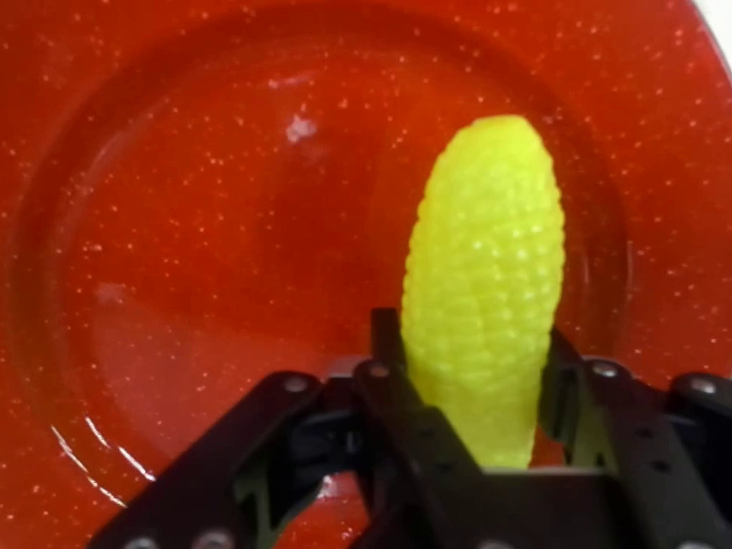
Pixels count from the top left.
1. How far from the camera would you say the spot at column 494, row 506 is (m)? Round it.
0.08
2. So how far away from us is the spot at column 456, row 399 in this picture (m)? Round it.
0.14
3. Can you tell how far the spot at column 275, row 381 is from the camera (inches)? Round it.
5
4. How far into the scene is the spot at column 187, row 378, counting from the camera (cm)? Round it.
19
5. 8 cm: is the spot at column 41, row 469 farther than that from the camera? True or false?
true
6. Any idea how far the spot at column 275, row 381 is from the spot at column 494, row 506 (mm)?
56
